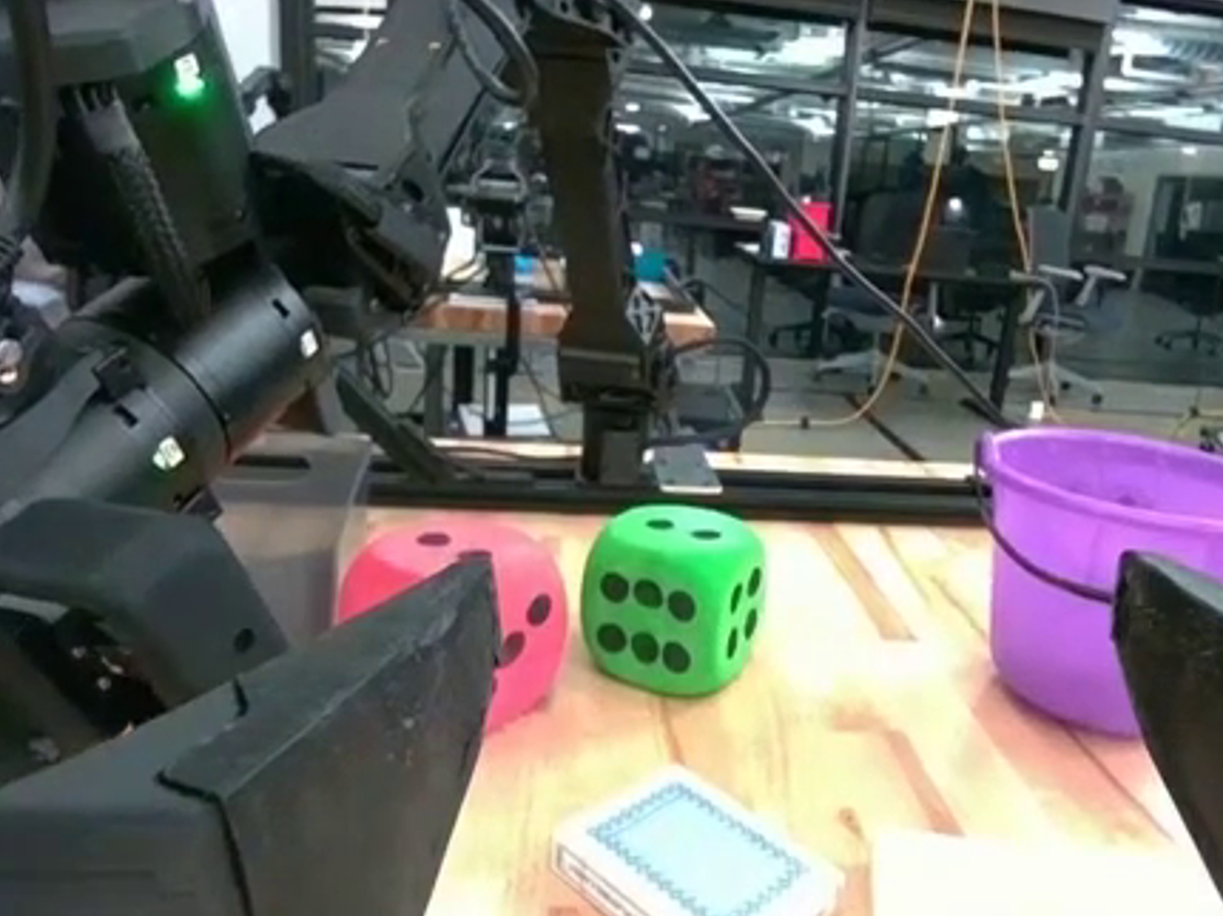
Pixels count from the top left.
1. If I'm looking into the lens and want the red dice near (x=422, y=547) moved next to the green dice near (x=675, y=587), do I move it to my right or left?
left
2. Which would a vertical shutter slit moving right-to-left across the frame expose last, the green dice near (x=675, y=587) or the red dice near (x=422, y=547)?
the red dice
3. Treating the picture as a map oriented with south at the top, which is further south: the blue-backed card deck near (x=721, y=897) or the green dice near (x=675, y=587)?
the green dice
